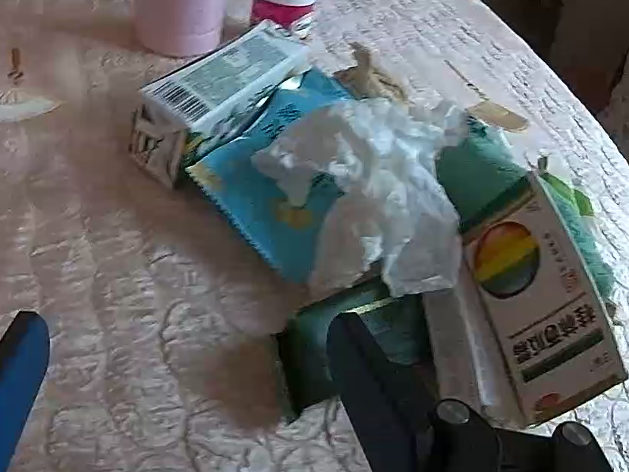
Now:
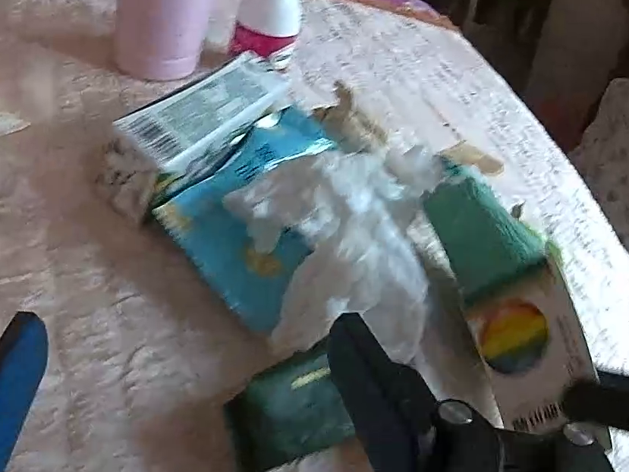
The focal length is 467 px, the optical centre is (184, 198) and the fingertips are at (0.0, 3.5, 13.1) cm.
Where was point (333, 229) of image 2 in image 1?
[359, 170]
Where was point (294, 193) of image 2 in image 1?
[317, 142]
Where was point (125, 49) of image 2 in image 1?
[147, 28]
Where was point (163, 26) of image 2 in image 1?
[182, 3]
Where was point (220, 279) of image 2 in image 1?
[254, 232]
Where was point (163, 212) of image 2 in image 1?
[194, 172]
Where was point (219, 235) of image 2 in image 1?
[250, 192]
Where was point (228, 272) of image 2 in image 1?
[261, 225]
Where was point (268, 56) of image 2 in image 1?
[287, 25]
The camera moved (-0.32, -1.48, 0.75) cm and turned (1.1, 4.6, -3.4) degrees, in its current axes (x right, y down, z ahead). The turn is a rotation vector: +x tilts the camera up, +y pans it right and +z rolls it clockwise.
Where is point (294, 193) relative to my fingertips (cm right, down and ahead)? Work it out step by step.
In image 1: (317, 142)
Lens distortion: small
Without the rotation = (317, 142) rotated by (-1.1, -4.6, 3.4) degrees = (280, 159)
Shift in y = 159 − 193 = -34 px
Pixels from centre = 159 − 198 = -39 px
Depth = (focal length × move down − pixels from centre × move ahead) ÷ shift = (467 × (-1.48) − (-39) × 0.75) ÷ (-34) = (-691.16 − (-29.25)) ÷ (-34) = -661.91 ÷ (-34) = 19.5 cm
Right of the camera = (x − centre x) × depth ÷ focal length = (294 − 184) × 19.5 ÷ 467 = 4.6 cm
Down from the camera = (y − centre y) × depth ÷ focal length = (193 − 198) × 19.5 ÷ 467 = -0.2 cm
From the fingertips = (right, down, depth) − fingertips = (4.6, -0.2, 19.5) − (0.0, 3.5, 13.1) = (4.6, -3.7, 6.4) cm
Would the fingertips close on that exact spot? no
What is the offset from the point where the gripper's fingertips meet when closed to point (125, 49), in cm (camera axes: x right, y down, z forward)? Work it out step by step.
In image 1: (147, 28)
Lens distortion: too large to triangulate
Depth by eye ≈ 32.7 cm
Right of the camera ≈ -4.3 cm
Down from the camera ≈ -10.9 cm
From the fingertips = (right, down, depth) − fingertips = (-4.3, -10.9, 32.7) − (0.0, 3.5, 13.1) = (-4.3, -14.4, 19.6) cm
Would the fingertips close on that exact spot? no
